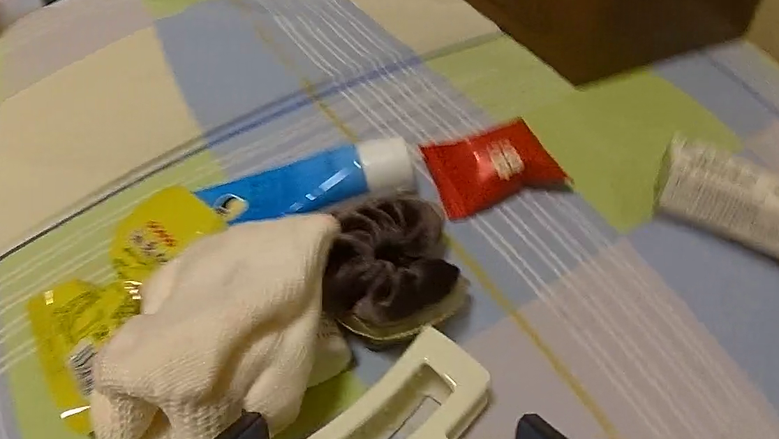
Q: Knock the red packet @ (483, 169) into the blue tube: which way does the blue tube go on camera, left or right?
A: Left
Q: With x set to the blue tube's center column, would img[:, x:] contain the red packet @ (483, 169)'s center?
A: Yes
